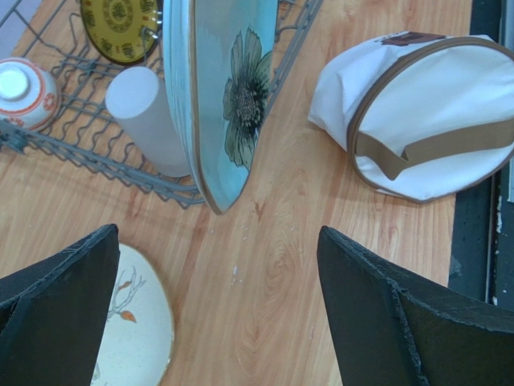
am i left of the cream plate near (x=135, y=349)
(Y/N) -> N
How much further along its pointing direction must the tool tip go to reach the level of the cream plate near (x=135, y=349)? Measure in inches. Answer in a sentence. -> The along-axis distance from the fingertips to the cream plate near (x=135, y=349) works out to 2.1 inches.
